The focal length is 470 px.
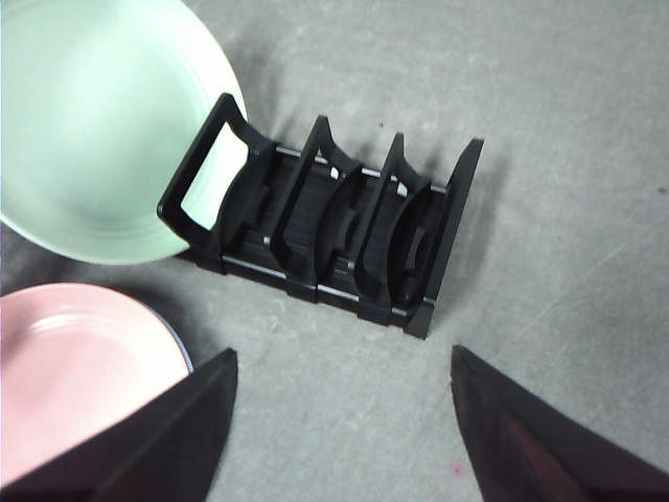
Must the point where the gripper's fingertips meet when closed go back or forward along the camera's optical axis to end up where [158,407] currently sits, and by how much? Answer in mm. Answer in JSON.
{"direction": "back", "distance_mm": 33}

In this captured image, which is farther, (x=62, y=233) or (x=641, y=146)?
(x=641, y=146)

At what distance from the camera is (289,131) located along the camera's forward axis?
418 millimetres

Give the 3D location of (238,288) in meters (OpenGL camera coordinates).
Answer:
(-0.080, -0.030, -0.362)

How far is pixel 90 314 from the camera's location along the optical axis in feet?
1.123

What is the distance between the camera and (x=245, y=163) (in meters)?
0.355

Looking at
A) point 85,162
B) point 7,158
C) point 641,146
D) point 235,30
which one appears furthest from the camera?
point 235,30

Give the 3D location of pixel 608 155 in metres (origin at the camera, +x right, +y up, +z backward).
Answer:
(0.213, 0.076, -0.379)

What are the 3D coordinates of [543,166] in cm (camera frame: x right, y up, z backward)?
(16.1, 6.7, -38.0)

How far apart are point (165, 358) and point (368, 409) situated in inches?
5.75

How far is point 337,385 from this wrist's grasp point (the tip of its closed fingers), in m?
0.212

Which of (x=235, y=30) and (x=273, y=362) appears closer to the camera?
(x=273, y=362)

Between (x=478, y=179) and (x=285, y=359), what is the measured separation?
20.7cm

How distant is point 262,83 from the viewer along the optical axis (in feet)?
1.453

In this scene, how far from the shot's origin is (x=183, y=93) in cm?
36.9

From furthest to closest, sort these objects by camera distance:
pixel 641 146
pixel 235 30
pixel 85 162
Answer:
pixel 235 30 > pixel 641 146 > pixel 85 162

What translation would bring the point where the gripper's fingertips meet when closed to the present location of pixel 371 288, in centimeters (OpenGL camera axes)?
(1.8, 0.4, -19.3)

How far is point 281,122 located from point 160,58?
0.110 m

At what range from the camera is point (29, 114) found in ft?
0.976

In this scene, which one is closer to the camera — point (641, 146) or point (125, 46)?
point (125, 46)

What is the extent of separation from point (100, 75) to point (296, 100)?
0.163 meters

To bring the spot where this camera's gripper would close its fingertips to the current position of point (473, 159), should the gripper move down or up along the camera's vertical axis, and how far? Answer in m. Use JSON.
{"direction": "up", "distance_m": 0.087}

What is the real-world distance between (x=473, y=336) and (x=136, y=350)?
242 millimetres

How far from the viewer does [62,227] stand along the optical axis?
298mm

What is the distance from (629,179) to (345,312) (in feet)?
0.803

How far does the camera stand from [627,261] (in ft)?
1.122

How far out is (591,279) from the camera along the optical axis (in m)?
0.339
